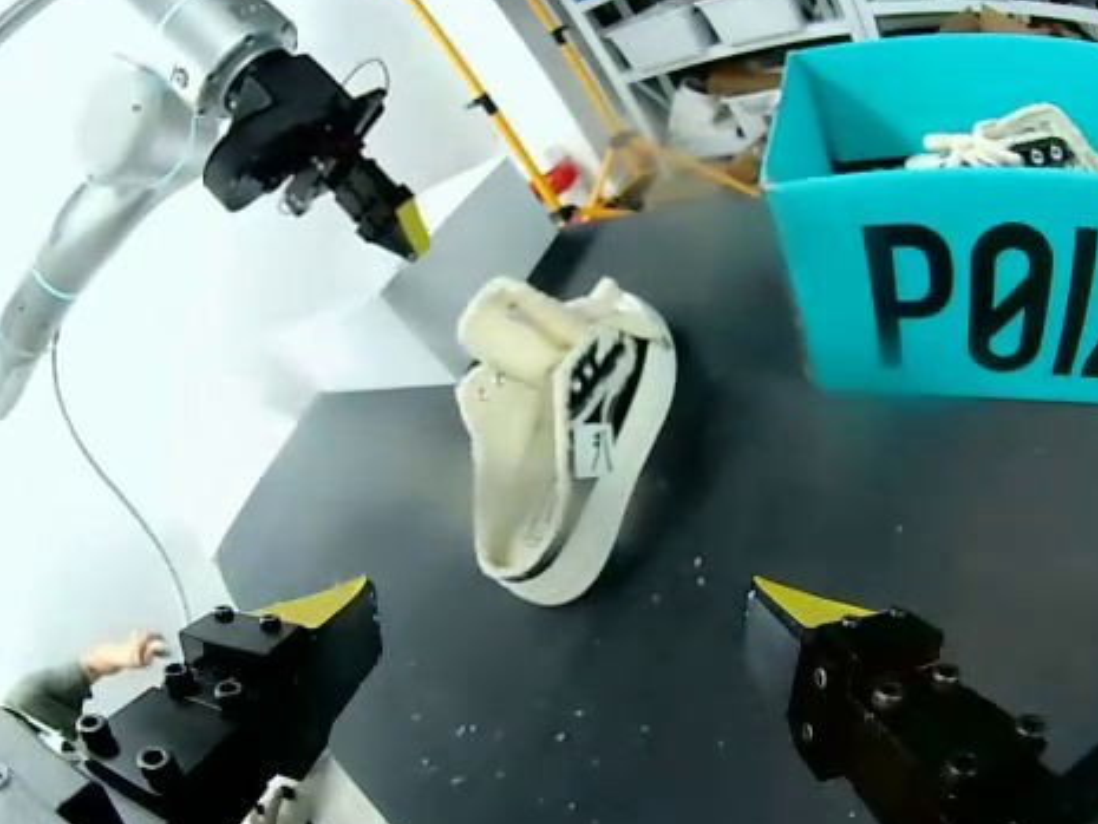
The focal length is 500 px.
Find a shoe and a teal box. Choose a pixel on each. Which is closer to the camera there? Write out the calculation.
Shoe: at (565, 402), depth ≈ 29.2 cm
Teal box: at (943, 289), depth ≈ 19.8 cm
Compare the depths: 19.8 < 29.2
Closer to the camera: teal box
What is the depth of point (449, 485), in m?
0.45
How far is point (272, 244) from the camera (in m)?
1.36
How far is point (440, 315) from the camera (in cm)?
53.5
